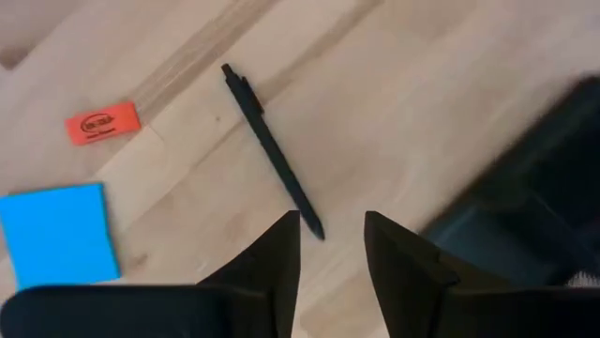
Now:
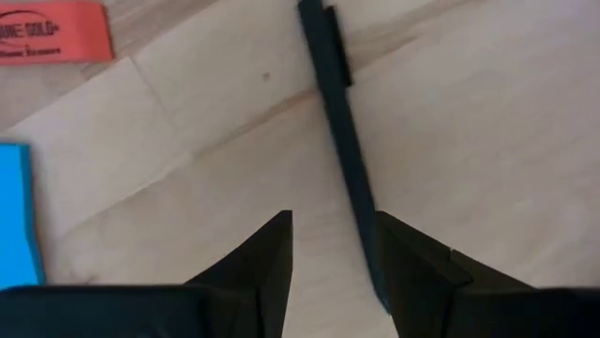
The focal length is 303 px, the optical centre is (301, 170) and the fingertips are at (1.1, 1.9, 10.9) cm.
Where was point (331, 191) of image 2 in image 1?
[268, 174]
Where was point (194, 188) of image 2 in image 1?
[194, 188]
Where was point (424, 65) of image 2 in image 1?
[301, 93]
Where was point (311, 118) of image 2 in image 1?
[246, 135]
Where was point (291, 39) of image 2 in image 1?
[226, 97]
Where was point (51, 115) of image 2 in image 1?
[112, 164]
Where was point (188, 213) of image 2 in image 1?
[194, 204]
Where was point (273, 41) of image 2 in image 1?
[217, 100]
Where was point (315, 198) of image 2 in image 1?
[259, 180]
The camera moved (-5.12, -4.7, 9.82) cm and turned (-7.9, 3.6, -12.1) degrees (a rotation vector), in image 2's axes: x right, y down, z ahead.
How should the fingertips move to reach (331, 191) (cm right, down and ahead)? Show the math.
Match in image 1: (268, 174)
Lens distortion: small
Without the rotation = (268, 174) rotated by (7.9, -3.6, 12.1) degrees = (253, 123)
Shift in x = 253 - 331 = -78 px
Pixels from centre = 253 - 301 = -48 px
Depth = (focal length * move right - pixels from centre * move ahead) / shift = (303 * (-5.12) - (-48) * 9.82) / (-78) = (-1551.36 - (-471.36)) / (-78) = -1080 / (-78) = 13.8 cm
Right of the camera = (x - centre x) * depth / focal length = (331 - 301) * 13.8 / 303 = 1.4 cm
Down from the camera = (y - centre y) * depth / focal length = (191 - 170) * 13.8 / 303 = 1.0 cm
From the fingertips = (right, down, depth) - fingertips = (1.4, 1.0, 13.8) - (1.1, 1.9, 10.9) = (0.3, -0.9, 2.9) cm
Between the fingers? no
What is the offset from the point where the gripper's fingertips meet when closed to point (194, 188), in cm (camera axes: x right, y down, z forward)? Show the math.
Match in image 1: (194, 188)
Lens distortion: small
Without the rotation = (194, 188) rotated by (7.9, -3.6, 12.1) degrees = (174, 121)
Shift in y = 121 - 188 = -67 px
Pixels from centre = 121 - 170 = -49 px
Depth = (focal length * move down - pixels from centre * move ahead) / shift = (303 * (-4.7) - (-49) * 9.82) / (-67) = (-1424.1 - (-481.18)) / (-67) = -942.92 / (-67) = 14.1 cm
Right of the camera = (x - centre x) * depth / focal length = (194 - 301) * 14.1 / 303 = -5.0 cm
Down from the camera = (y - centre y) * depth / focal length = (188 - 170) * 14.1 / 303 = 0.8 cm
From the fingertips = (right, down, depth) - fingertips = (-5.0, 0.8, 14.1) - (1.1, 1.9, 10.9) = (-6.1, -1.1, 3.2) cm
Between the fingers? no
